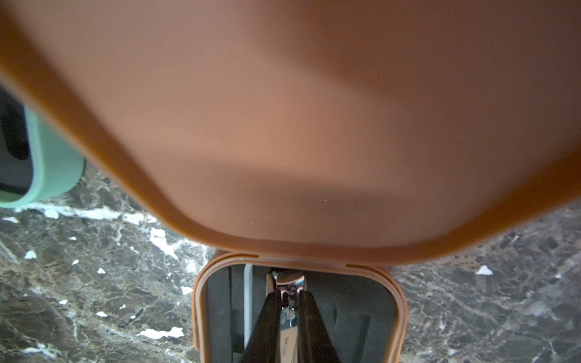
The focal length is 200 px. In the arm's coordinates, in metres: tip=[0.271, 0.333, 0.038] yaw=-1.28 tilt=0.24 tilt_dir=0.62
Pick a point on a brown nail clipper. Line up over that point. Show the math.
Brown nail clipper: pixel (291, 314)
Spot straight below the gripper: (291, 284)
Error right in the image ~ 0.000 m
Error up in the image ~ -0.016 m
Image right, in the arm's axes = (cos(yaw), sin(yaw)) = (cos(-1.28), sin(-1.28)) = (0.287, -0.958)
Image up, in the arm's axes = (-sin(yaw), cos(yaw)) = (0.958, 0.287)
Move = error right * image right + error up * image up = 0.000 * (0.287, -0.958) + (-0.016) * (0.958, 0.287) = (-0.015, -0.005) m
Goal = tip + move = (0.271, 0.333) + (-0.015, -0.005) = (0.256, 0.328) m
Length of the move = sqrt((-0.015)**2 + (-0.005)**2) = 0.016 m
Lined up already (within 0.02 m)? 0.016 < 0.02, so yes
